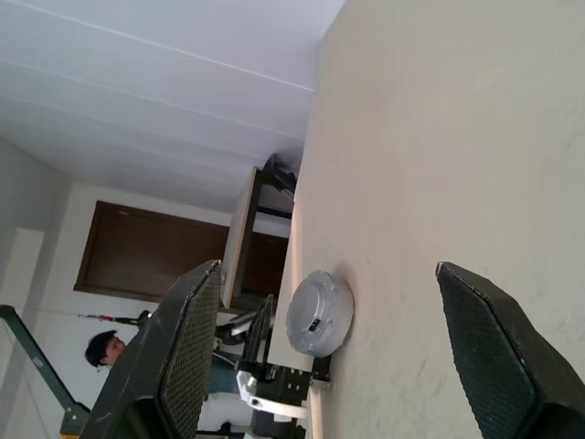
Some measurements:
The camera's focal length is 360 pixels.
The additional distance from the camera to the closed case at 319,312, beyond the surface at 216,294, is 31.3 centimetres.
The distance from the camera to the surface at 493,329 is 7.5 centimetres.
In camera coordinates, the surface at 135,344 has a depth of 7.1 centimetres.
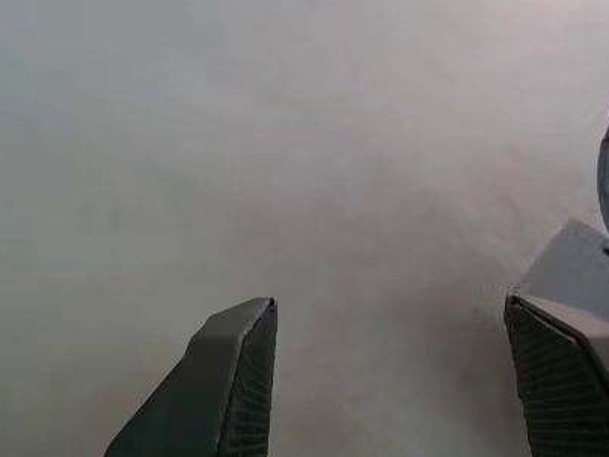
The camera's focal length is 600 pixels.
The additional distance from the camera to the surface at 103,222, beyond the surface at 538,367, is 6.8 centimetres.
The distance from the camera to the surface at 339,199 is 19.0 centimetres.
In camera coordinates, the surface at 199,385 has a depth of 7.2 centimetres.
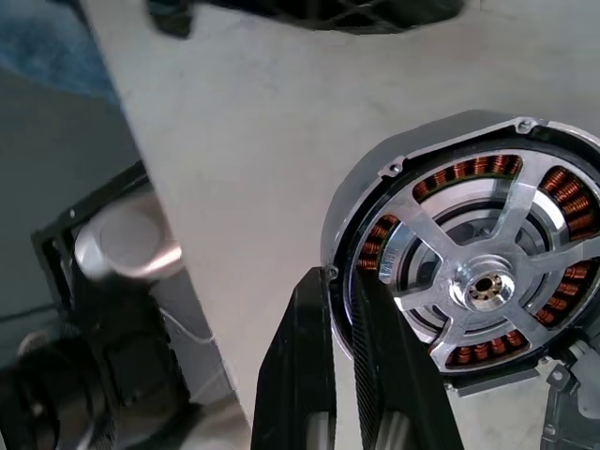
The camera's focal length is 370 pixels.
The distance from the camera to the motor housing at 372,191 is 9.3 centimetres.
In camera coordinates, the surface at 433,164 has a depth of 9.0 centimetres.
